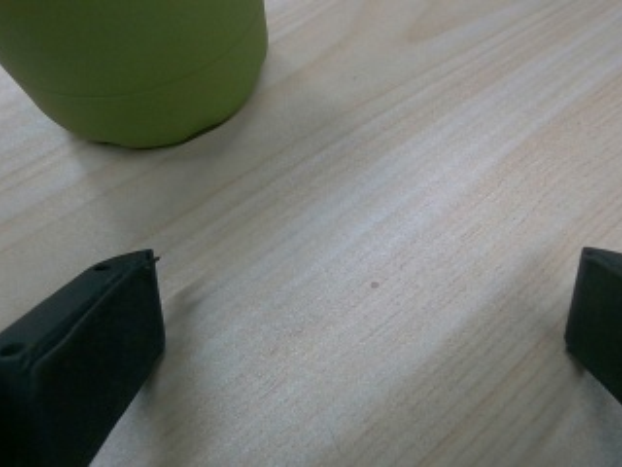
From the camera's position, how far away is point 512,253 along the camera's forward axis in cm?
10.5

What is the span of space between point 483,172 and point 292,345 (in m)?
0.071

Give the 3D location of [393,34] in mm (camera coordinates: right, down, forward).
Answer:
(29, -69, 145)

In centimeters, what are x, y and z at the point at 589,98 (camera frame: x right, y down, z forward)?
(8.8, -4.3, 12.8)

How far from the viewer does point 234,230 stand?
0.366 ft

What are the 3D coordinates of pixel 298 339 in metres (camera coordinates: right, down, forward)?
(-0.003, 0.024, 0.098)

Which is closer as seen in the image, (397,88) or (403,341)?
(403,341)

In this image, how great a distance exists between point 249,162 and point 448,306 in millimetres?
66

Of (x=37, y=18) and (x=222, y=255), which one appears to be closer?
(x=37, y=18)

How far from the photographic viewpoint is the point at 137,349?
7.6cm

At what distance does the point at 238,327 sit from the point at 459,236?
6.0cm

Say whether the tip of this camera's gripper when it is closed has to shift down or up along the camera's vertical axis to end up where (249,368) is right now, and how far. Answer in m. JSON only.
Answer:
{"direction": "down", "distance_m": 0.023}

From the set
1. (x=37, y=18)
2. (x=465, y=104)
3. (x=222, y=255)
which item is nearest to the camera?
(x=37, y=18)

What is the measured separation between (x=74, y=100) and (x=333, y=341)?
85 mm

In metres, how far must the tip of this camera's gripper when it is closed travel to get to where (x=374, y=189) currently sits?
0.020

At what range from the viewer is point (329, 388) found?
93 mm

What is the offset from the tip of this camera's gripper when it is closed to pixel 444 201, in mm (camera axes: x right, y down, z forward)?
(21, -16, 0)

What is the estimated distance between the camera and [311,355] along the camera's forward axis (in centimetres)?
9.6

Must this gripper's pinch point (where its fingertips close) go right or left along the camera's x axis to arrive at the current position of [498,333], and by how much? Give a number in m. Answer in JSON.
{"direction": "right", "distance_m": 0.029}

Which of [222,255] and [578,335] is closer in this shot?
[578,335]

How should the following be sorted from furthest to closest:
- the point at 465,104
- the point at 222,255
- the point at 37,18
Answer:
the point at 465,104
the point at 222,255
the point at 37,18

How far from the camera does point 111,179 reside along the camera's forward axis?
0.120m

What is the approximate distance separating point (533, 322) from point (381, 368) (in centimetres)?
3.8

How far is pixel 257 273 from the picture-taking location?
10.6 centimetres

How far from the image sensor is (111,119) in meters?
0.110

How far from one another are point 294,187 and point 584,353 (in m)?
0.079

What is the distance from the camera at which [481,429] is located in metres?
0.087
